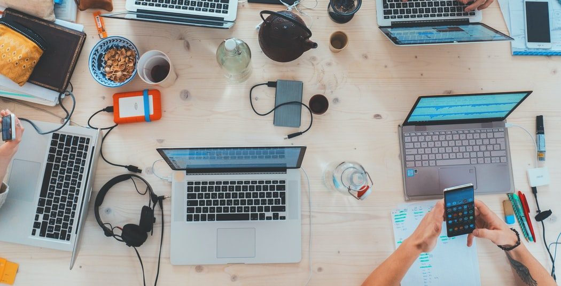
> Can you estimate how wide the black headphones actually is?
6.8 in.
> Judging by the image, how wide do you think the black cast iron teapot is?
6.0 in.
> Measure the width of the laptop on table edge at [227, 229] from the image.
13.9 in.
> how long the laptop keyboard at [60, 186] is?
10.9 in.
